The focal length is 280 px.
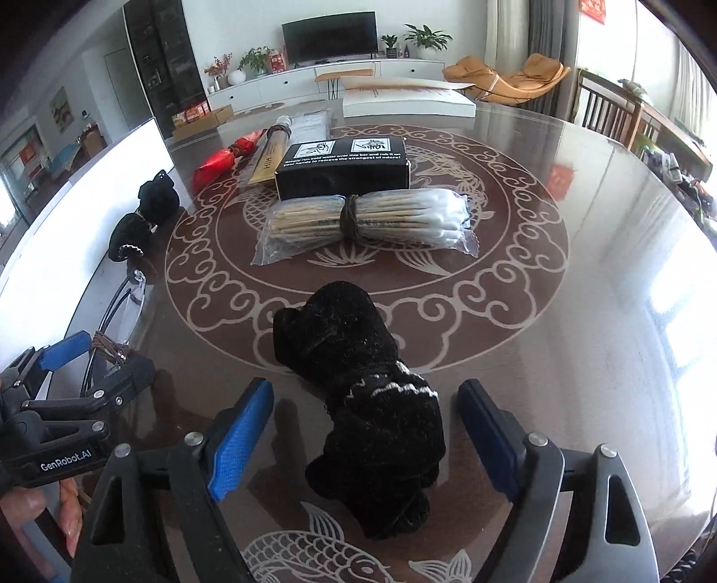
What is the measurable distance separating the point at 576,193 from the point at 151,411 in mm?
418

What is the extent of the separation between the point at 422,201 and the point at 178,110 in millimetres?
3591

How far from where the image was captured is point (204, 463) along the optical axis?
2.39 inches

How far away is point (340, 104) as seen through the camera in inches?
15.48

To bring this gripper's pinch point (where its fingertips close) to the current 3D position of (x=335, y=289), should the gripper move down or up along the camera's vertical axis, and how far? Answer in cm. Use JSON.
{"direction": "up", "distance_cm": 4.4}

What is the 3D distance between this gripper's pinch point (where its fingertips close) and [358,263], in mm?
77

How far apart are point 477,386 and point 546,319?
2.91 inches

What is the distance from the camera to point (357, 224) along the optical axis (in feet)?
0.520

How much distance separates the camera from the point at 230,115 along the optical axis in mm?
2092

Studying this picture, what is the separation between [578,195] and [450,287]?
21.7cm

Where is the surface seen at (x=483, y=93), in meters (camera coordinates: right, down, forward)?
(0.809, -1.449, 1.309)

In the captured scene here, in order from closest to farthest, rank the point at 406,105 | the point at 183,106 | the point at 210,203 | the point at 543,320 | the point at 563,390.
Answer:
the point at 563,390
the point at 543,320
the point at 210,203
the point at 406,105
the point at 183,106

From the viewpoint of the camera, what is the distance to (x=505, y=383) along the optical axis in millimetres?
121

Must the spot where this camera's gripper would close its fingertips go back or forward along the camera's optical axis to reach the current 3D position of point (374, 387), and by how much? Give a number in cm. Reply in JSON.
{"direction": "back", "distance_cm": 3.9}

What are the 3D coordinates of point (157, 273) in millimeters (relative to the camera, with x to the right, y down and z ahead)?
(-177, -29, 188)

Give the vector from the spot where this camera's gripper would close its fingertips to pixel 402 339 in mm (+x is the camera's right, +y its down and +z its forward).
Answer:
(19, -20, 11)

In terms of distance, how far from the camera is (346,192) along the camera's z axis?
0.200 meters

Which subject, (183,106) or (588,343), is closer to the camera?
(588,343)

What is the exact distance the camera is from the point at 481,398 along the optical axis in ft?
0.316

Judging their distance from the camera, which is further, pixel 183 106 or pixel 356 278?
pixel 183 106

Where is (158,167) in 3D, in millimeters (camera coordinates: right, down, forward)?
(-321, -220, 302)

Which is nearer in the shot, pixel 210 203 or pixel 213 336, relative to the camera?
pixel 213 336

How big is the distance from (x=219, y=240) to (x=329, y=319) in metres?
0.152

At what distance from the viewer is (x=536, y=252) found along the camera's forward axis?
0.548 ft

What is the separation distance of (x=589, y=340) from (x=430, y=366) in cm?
10.6

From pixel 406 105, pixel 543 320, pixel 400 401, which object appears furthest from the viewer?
pixel 406 105

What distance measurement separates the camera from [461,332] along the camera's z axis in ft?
0.457
